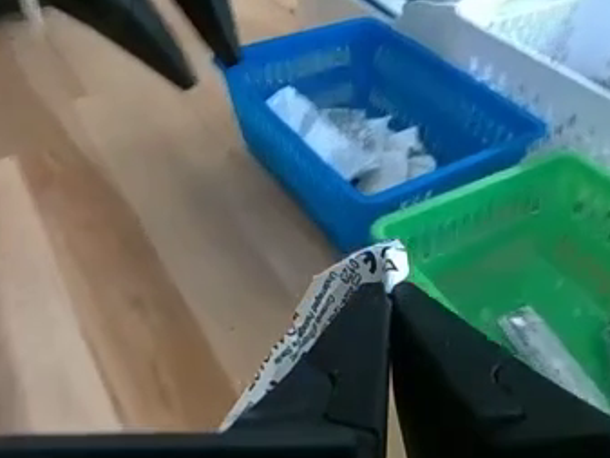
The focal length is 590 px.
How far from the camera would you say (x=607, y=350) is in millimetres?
242

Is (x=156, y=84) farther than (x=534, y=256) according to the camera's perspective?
Yes

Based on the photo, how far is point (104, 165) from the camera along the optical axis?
0.35 m

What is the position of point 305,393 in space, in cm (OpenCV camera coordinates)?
(0.0, 1.8, 6.6)

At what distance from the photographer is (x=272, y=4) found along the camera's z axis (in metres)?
0.53

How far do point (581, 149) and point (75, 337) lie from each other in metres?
0.24

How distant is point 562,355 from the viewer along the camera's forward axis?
0.741 ft

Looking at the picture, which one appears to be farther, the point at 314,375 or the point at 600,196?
the point at 600,196

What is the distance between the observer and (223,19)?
24.6 cm

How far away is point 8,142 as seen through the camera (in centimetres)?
36.8

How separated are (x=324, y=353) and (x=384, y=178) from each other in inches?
9.22

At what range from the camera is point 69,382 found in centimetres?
24.3

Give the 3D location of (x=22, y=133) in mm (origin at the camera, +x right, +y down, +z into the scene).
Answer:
(-176, -60, 374)

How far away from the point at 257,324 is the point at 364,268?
0.515 ft

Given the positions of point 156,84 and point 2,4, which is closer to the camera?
point 156,84

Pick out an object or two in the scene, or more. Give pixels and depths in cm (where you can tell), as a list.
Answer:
- green basket [598, 268]: 25.9 cm
- white printed packet [323, 317]

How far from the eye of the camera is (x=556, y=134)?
0.896 feet
